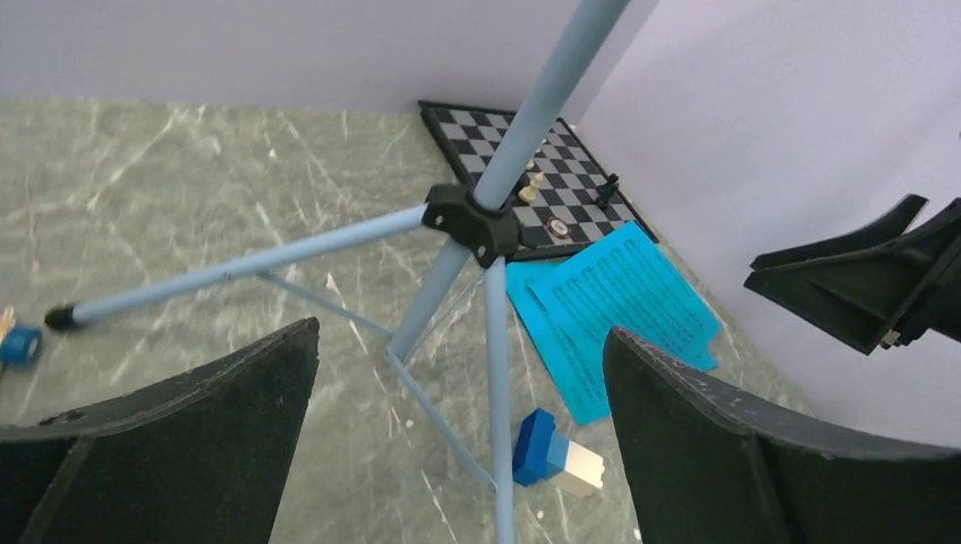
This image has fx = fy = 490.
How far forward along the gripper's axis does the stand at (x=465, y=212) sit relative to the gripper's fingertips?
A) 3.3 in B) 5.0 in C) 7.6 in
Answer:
B)
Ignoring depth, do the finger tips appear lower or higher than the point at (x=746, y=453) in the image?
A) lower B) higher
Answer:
B)
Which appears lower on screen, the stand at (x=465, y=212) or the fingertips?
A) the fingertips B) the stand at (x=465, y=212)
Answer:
A)
